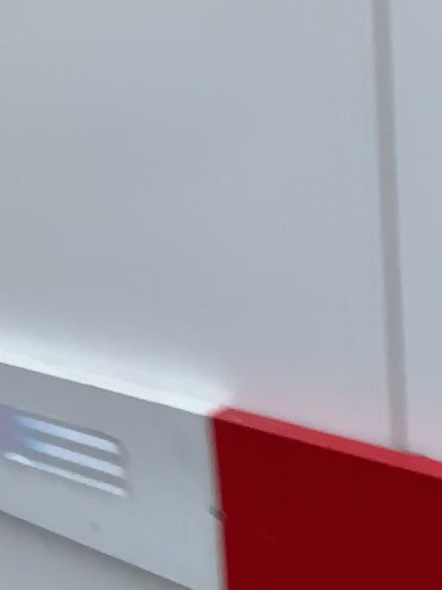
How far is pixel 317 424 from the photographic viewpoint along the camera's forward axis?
779 millimetres

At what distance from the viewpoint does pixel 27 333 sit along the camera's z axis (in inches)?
39.7

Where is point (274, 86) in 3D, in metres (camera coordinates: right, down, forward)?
(0.04, -0.14, 0.75)

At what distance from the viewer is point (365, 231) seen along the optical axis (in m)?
0.72

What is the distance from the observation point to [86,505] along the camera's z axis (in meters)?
0.96

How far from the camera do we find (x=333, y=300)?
75 centimetres

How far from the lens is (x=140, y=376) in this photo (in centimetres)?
91

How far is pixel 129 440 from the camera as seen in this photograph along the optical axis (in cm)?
89

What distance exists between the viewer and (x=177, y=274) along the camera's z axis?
0.85 m

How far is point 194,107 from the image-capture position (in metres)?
0.80
